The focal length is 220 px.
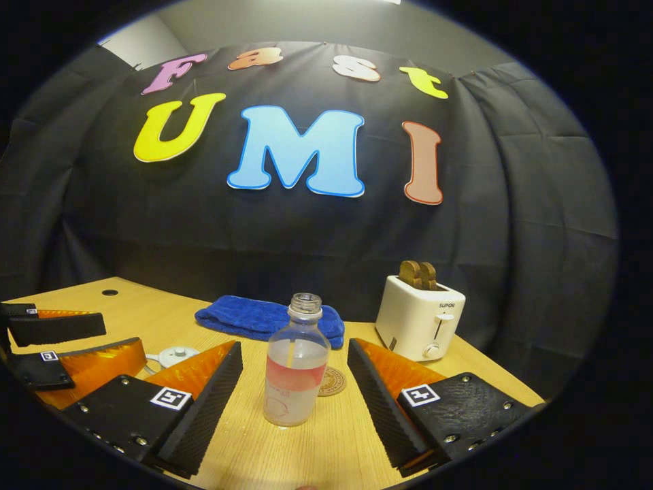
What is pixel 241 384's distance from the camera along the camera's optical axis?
8.84 inches

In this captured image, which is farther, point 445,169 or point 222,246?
point 445,169

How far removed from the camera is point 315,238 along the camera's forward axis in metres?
0.52

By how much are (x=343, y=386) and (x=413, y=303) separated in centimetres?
18.7

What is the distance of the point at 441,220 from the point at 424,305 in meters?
0.36

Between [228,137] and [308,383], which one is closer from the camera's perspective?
[308,383]

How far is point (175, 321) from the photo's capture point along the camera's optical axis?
1.159 feet

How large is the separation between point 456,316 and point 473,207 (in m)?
0.46

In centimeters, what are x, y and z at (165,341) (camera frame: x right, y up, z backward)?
(-28.1, -19.9, -27.0)

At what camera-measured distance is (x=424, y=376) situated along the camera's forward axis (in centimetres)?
8.8

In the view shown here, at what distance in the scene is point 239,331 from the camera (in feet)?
1.20

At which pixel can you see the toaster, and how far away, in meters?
(419, 316), 0.320 meters

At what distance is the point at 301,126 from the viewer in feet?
1.68

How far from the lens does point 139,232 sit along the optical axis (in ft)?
1.53

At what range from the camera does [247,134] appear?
0.49 metres

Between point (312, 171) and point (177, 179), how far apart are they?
37.5cm

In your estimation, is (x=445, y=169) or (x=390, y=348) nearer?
(x=390, y=348)

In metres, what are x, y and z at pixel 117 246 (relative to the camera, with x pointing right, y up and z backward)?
(-0.675, 0.003, -0.456)
